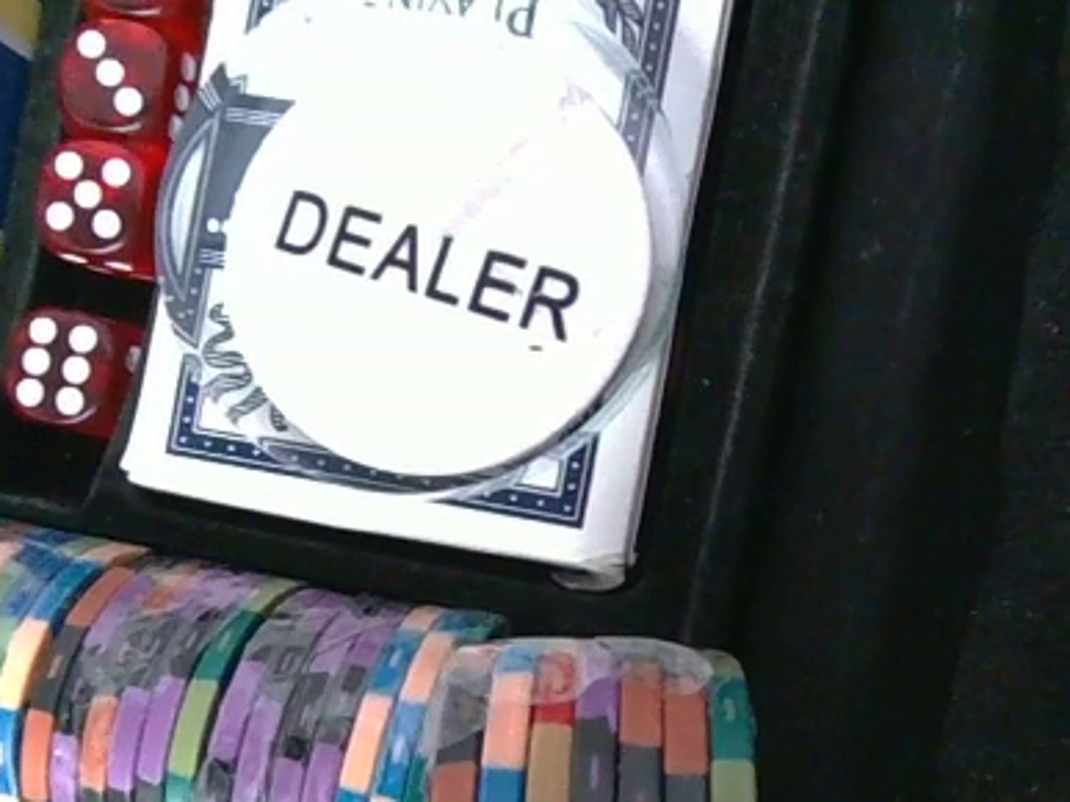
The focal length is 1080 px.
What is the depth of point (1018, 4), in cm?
10.8
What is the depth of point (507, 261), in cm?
11.4
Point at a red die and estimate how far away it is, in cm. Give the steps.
Position in the image: (103, 186)
Edge pixels: (92, 266), (106, 142)
Size in the image = sqrt((106 - 92)**2 + (266 - 142)**2) = 125 px
Real size ~ 1.6 cm
Distance = focal length * real size / size in the image = 1080 * 1.6 / 125 = 13.8 cm
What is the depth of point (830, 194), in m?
0.117
